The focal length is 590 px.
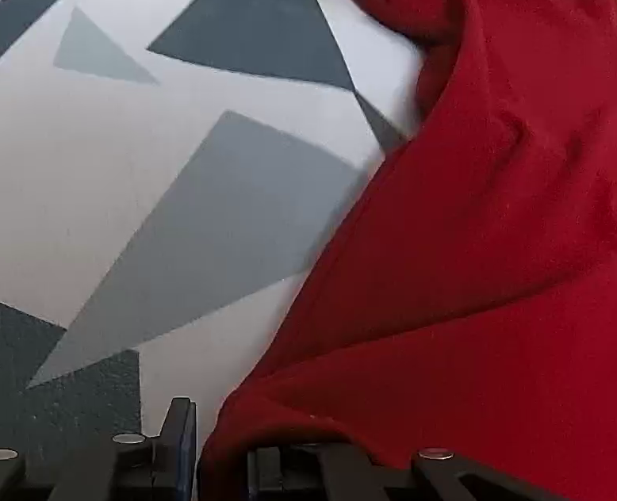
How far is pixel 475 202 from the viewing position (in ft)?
0.813

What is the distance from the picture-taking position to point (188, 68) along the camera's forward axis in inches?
10.85

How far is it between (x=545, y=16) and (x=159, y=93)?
0.323 metres

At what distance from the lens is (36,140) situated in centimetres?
21.8

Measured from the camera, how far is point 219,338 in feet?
0.627

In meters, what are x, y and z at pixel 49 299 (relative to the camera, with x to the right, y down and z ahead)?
(-0.085, 0.016, 0.182)

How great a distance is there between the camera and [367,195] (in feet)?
0.792

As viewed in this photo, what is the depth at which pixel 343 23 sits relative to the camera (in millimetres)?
347

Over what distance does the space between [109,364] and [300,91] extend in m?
0.171

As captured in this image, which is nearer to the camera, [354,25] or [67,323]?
[67,323]

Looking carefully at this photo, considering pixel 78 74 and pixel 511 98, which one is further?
pixel 511 98

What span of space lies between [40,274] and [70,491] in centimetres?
12.6

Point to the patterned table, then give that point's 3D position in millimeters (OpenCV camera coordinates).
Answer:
(24, 194), at (-104, -22, 202)

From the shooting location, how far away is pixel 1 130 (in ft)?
0.703

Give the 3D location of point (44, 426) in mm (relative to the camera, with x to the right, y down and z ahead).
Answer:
(-77, 53, 158)

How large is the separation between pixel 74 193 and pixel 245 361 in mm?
90

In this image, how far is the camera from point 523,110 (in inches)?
12.75
